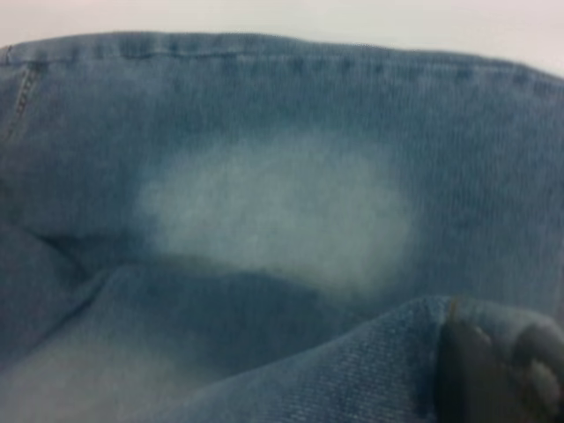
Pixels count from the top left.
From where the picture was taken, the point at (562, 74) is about 30 centimeters away.
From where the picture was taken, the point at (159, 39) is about 40 centimeters away.
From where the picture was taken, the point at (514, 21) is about 32 centimeters away.
